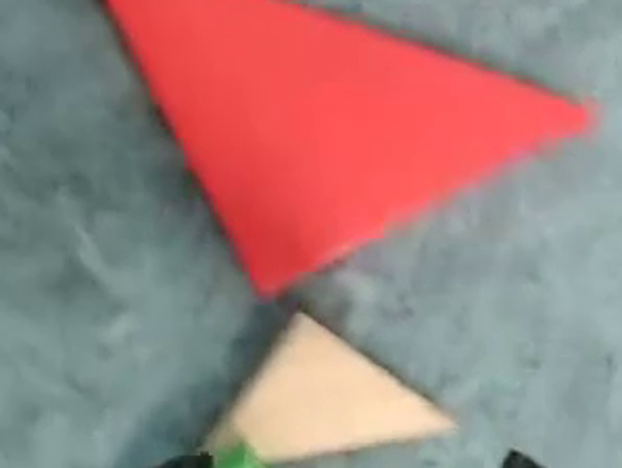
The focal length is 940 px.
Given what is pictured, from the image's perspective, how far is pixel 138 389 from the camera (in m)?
0.167

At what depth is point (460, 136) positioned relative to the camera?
0.546 feet

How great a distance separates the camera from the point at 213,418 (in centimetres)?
16.9

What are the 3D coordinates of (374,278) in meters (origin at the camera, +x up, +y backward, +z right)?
(-0.008, -0.173, 0.012)

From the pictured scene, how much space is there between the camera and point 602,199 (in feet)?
0.591

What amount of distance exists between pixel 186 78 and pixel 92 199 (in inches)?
1.07

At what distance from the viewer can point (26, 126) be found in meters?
0.164

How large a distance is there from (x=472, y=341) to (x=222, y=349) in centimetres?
4.7

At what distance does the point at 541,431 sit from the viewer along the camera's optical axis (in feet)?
0.582

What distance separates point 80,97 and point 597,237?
9.8 centimetres

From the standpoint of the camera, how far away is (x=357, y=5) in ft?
0.570

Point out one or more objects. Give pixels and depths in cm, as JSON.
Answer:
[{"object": "red triangle", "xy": [314, 107], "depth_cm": 16.3}, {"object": "small tan triangle", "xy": [324, 400], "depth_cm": 16.2}]

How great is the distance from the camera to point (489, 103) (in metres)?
0.167

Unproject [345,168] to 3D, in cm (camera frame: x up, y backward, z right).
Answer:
(1.1, -16.3, 0.6)

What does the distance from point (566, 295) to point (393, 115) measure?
49 millimetres
